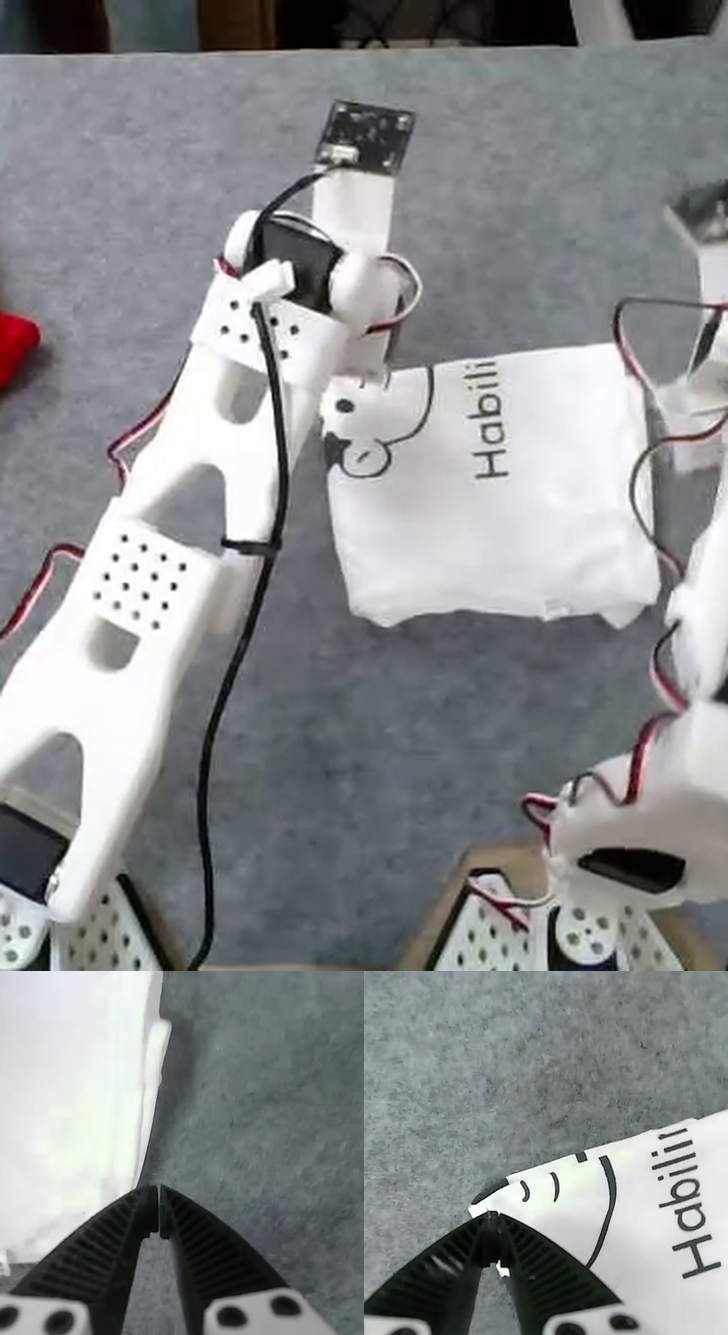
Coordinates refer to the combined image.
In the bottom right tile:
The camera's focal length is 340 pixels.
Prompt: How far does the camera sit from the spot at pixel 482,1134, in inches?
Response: The distance between the lens and the spot at pixel 482,1134 is 6.6 inches.

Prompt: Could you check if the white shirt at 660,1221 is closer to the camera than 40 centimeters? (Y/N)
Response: Y

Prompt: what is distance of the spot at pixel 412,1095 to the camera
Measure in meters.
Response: From where the picture was taken, the spot at pixel 412,1095 is about 0.161 meters away.

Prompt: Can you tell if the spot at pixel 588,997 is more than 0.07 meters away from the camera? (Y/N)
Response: Y

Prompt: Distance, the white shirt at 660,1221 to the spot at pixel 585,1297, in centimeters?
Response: A straight line from the white shirt at 660,1221 to the spot at pixel 585,1297 would be 9.3 centimeters long.

